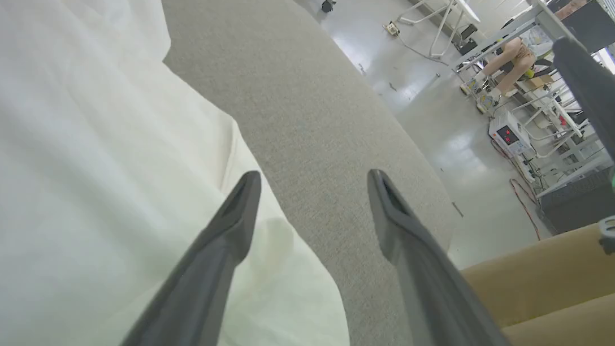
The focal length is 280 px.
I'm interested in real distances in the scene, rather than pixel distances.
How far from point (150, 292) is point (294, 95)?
21.9 centimetres

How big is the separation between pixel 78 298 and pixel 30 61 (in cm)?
13.8

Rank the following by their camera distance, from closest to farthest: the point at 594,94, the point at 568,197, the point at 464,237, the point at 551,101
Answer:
the point at 594,94
the point at 464,237
the point at 568,197
the point at 551,101

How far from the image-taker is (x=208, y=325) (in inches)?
2.60

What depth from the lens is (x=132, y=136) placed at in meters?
0.164

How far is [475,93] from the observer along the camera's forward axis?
2.542m

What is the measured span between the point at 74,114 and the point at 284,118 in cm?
15.6

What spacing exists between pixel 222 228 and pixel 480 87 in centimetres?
311.6

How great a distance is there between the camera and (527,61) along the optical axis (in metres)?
2.333

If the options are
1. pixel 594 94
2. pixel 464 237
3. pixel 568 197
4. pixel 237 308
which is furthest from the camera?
pixel 568 197

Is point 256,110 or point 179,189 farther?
point 256,110

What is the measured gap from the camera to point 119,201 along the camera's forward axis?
0.143 metres

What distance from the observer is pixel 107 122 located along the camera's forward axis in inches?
6.24

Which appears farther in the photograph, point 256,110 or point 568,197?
point 568,197

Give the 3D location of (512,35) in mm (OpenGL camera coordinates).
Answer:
(1790, 1202, -2297)

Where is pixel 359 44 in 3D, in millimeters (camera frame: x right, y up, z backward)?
(301, 739, -1542)

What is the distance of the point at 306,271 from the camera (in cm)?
18.8

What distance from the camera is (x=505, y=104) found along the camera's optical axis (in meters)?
2.716

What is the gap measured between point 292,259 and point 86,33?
0.211 meters

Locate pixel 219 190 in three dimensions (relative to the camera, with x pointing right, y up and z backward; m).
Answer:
(-0.058, -0.011, -0.181)

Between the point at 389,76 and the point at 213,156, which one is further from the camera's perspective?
the point at 389,76

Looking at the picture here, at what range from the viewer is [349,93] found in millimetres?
380

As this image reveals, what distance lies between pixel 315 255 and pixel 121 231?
0.400 ft
